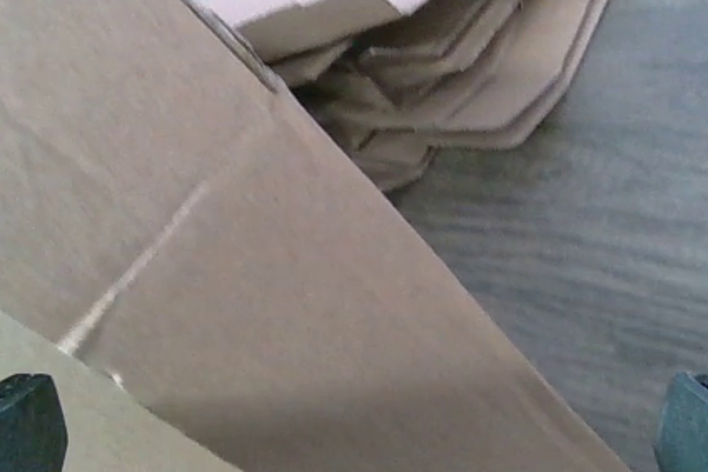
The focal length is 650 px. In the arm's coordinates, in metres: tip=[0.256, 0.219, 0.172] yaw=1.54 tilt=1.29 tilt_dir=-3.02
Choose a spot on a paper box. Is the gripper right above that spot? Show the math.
Paper box: at (69, 142)
Going straight down, the gripper lands: below the picture
Gap right in the picture ≈ -0.018 m
Gap up in the picture ≈ 0.020 m
Picture right, in the arm's axes = (cos(yaw), sin(yaw)) = (cos(1.54), sin(1.54)) = (0.031, 1.000)
Picture up, in the arm's axes = (-sin(yaw), cos(yaw)) = (-1.000, 0.031)
Move = gap right × picture right + gap up × picture up = -0.018 × (0.031, 1.000) + 0.020 × (-1.000, 0.031) = (-0.021, -0.017) m
Target = tip + move = (0.256, 0.219) + (-0.021, -0.017) = (0.235, 0.202) m
Distance to move = √((-0.021)² + (-0.017)²) = 0.027 m
Lined up (within 0.02 m)? 0.027 ≥ 0.02, so no
